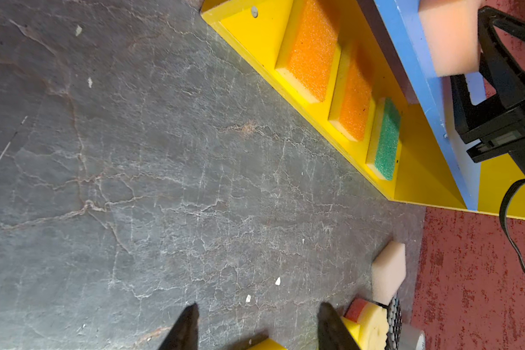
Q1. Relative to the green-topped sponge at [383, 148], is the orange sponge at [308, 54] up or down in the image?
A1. up

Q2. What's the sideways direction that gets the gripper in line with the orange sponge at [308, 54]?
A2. right

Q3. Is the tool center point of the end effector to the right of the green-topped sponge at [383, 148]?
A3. Nope.

